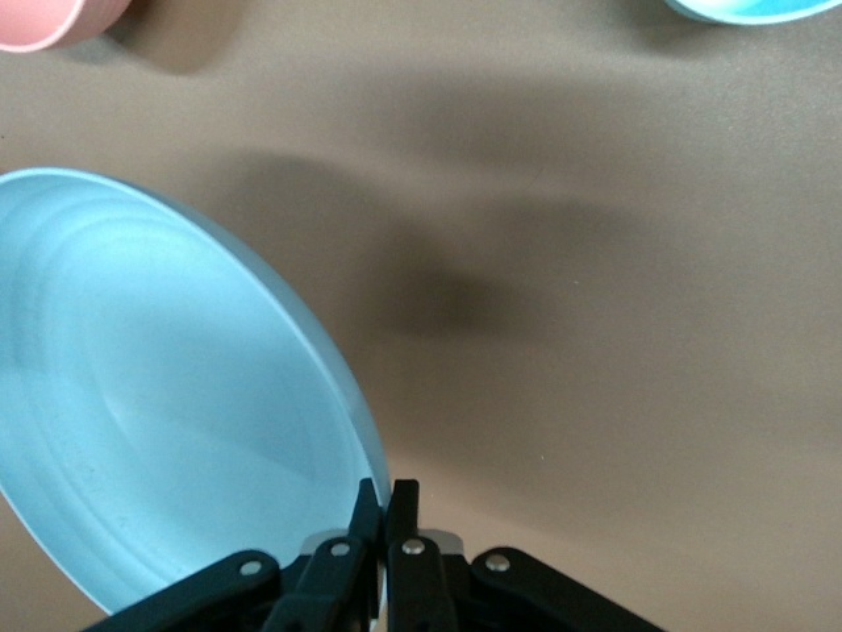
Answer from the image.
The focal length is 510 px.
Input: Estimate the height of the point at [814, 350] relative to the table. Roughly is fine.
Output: about 0 millimeters
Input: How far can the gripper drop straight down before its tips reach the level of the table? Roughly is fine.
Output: about 144 millimeters
